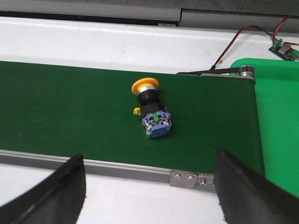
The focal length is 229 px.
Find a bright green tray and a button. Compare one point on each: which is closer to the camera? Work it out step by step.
Bright green tray: pixel (275, 126), depth: about 37.0 cm
Button: pixel (152, 111), depth: about 28.6 cm
Depths: 28.6 < 37.0
Closer: button
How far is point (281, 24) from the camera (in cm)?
44.9
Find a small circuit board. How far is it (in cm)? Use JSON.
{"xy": [284, 50], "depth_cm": 44.2}
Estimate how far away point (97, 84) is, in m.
0.343
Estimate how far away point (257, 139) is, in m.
0.290
